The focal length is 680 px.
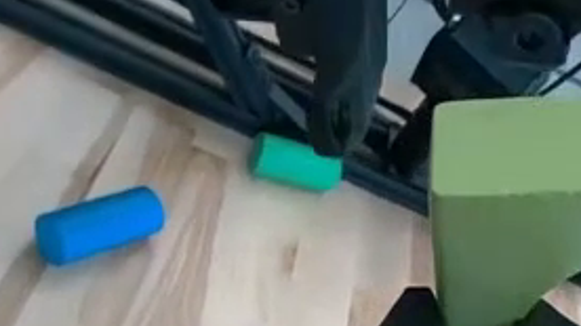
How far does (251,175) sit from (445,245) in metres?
0.411

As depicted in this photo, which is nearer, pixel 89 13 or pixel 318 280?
pixel 318 280

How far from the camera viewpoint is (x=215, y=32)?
1.537 ft

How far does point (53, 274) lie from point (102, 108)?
0.443 ft

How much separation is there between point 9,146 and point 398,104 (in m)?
0.322

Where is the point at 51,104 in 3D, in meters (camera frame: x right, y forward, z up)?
(-0.148, 0.467, 0.037)

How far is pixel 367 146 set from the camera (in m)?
0.547

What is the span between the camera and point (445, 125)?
0.099 meters

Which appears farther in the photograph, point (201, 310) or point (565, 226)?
point (201, 310)

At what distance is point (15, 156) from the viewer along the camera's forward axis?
0.429 meters

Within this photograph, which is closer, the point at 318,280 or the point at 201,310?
the point at 201,310

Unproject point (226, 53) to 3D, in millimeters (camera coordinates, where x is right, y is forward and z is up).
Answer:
(-40, 478, 73)

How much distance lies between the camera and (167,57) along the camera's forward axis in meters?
0.519

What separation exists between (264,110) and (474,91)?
0.497 ft

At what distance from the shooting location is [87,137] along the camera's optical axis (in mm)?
461

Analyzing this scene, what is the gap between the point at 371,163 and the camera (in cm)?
53.6

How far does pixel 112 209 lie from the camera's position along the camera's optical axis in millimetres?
397

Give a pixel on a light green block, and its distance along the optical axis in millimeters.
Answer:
(535, 240), 85 millimeters
